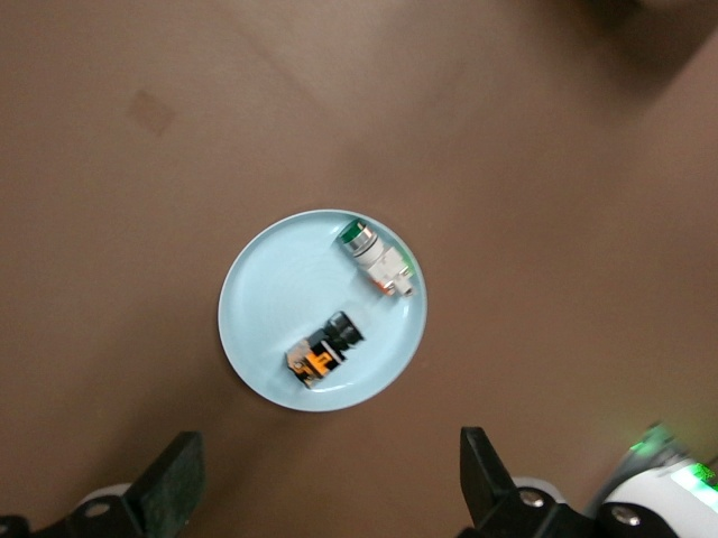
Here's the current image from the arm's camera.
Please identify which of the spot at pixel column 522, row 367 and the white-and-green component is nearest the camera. The white-and-green component
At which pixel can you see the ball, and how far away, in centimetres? I'd need a view that shows the ball, and this one doesn't.
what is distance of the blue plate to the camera Around 38.2 cm
